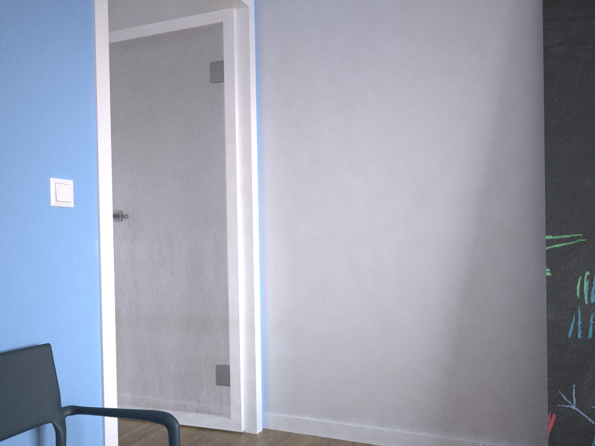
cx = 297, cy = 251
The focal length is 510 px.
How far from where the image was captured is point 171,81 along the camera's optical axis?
263 centimetres

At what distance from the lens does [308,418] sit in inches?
98.4

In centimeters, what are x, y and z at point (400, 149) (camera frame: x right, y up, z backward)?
(46, 45, -229)

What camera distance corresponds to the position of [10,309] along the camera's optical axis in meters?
1.34

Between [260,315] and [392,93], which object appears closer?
[392,93]

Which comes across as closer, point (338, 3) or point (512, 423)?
point (512, 423)

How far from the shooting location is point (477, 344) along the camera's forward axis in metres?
2.17

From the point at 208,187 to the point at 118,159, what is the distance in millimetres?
572

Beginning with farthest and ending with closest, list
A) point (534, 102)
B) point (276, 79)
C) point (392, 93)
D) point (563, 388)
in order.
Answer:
point (276, 79) > point (392, 93) > point (534, 102) > point (563, 388)

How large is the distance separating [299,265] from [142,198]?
91cm

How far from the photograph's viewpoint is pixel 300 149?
248 centimetres

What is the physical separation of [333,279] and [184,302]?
2.57ft

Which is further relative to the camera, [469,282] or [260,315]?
[260,315]

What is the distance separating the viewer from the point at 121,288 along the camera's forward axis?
9.07 ft

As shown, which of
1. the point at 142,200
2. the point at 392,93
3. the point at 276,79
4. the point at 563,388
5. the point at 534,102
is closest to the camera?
the point at 563,388

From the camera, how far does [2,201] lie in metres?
1.32

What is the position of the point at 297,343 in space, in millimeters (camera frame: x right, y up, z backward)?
(1, -451, -2513)

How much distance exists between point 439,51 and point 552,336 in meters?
1.26

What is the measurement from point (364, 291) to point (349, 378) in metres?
0.42

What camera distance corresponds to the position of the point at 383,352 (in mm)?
2339

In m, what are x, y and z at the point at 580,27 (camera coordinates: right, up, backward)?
(1.07, 0.84, -1.94)

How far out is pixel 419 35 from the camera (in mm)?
2242

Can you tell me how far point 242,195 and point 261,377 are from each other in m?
0.91
